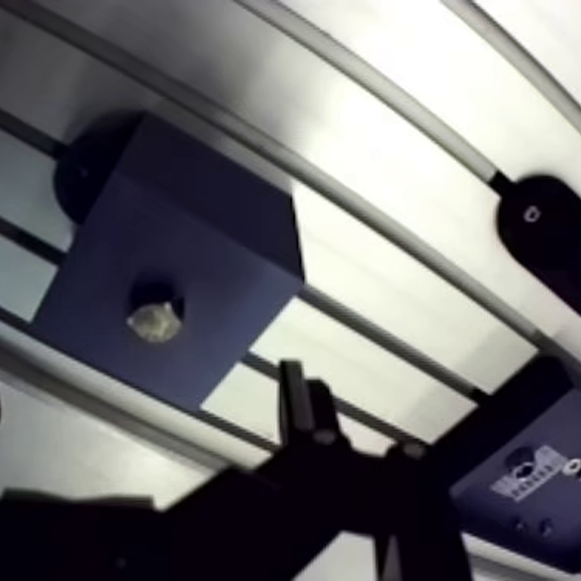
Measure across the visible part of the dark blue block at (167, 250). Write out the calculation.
Real size ≈ 9.9 cm
Edges: (100, 368), (222, 156)
Size in pixels = √((222 − 100)² + (368 − 156)²) = 245 px
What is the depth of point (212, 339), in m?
0.215
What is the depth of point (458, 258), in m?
0.274
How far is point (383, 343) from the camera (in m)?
0.311
